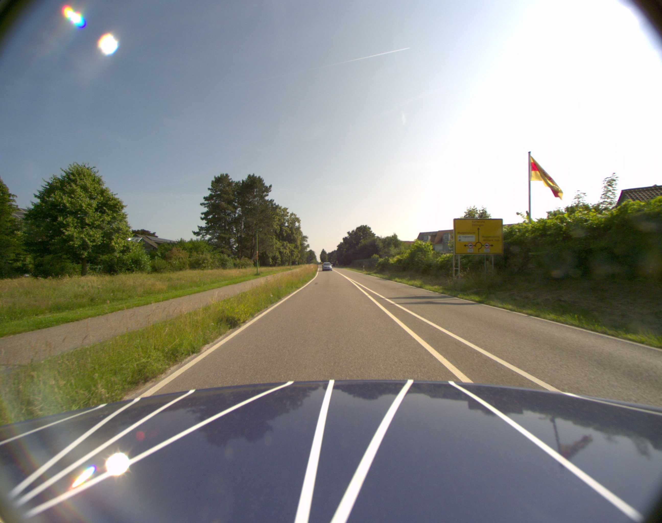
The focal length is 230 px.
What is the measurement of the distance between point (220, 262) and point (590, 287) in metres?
36.6

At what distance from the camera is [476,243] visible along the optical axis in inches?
443

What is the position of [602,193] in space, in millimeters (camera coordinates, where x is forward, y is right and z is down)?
(11806, 13746, -3562)

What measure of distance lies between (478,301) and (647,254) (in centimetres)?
455

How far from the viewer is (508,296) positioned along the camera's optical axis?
32.0 ft

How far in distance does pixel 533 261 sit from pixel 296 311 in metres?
11.3

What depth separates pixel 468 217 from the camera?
2119cm

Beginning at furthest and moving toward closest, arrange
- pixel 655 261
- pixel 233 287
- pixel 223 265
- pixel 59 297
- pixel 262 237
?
pixel 262 237, pixel 223 265, pixel 233 287, pixel 59 297, pixel 655 261

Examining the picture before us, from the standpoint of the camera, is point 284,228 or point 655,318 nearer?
point 655,318

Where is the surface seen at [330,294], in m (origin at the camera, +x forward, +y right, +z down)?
(11.79, -0.07, 1.54)

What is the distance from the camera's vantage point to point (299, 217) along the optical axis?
7172 cm

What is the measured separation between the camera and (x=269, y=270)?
1348 inches

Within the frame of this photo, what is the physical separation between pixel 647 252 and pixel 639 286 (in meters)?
1.05

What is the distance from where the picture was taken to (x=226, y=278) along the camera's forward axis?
18711 millimetres

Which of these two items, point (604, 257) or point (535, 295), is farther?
point (535, 295)

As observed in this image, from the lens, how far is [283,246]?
67.1 meters

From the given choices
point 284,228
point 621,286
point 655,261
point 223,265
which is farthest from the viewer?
point 284,228

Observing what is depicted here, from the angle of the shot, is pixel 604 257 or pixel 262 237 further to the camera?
pixel 262 237

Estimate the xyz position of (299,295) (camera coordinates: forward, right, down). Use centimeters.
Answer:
(1188, -167, 160)

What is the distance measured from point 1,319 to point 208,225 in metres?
44.9

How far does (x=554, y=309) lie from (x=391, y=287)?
788cm

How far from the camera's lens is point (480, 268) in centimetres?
1348

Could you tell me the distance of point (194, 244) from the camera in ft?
125
